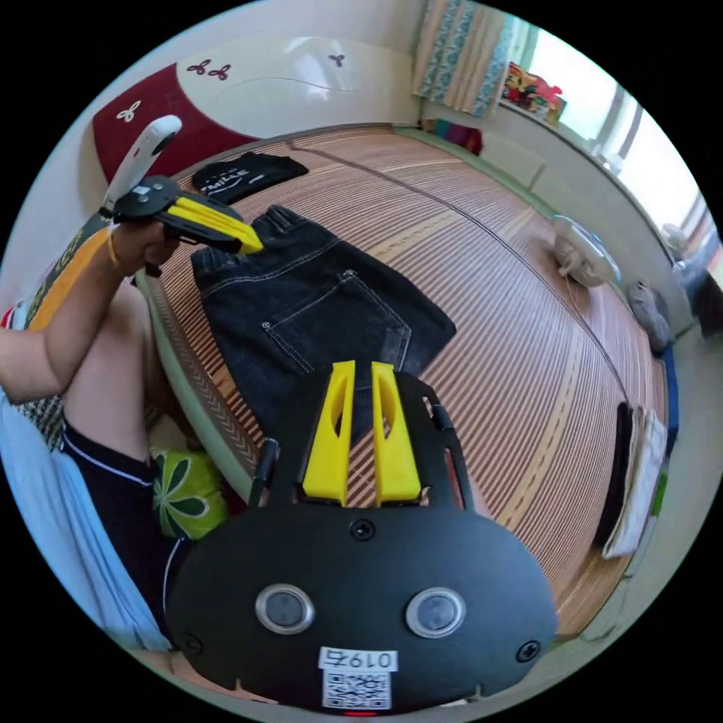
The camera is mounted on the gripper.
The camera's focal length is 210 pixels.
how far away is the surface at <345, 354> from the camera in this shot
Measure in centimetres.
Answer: 32.8
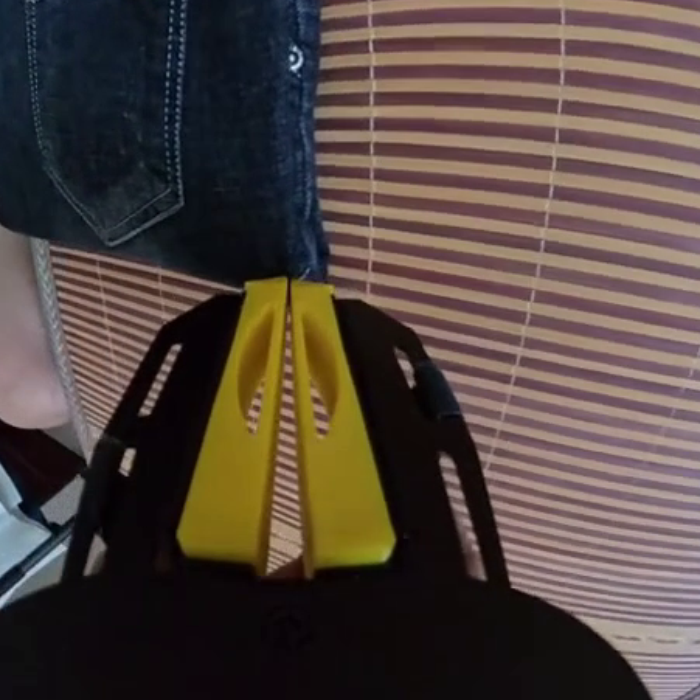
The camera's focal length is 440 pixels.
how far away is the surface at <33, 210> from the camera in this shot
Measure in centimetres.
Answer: 35.8
